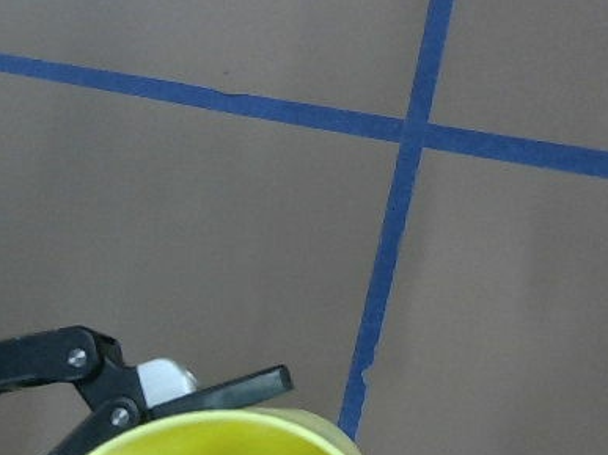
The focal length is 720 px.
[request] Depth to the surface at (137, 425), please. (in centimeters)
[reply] 18.0 cm
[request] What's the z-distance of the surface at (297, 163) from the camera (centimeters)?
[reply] 32.9 cm
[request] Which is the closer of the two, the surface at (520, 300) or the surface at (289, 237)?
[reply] the surface at (520, 300)
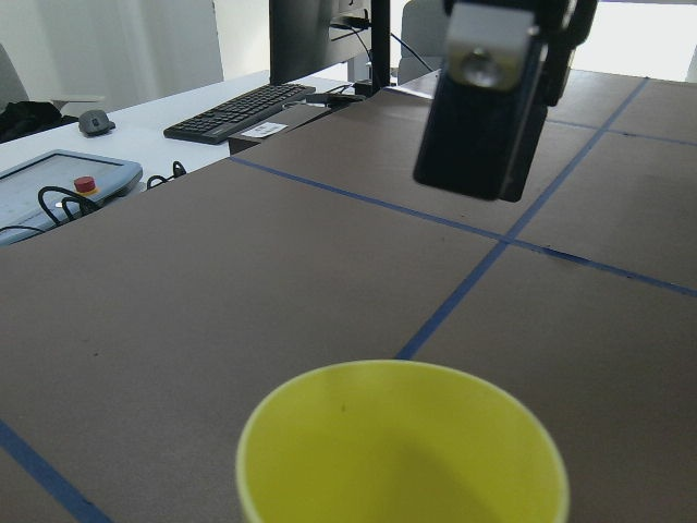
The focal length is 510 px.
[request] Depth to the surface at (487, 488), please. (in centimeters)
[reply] 14.2 cm
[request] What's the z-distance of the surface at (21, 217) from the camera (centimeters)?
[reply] 70.5 cm
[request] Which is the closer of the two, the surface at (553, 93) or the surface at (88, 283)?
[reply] the surface at (553, 93)
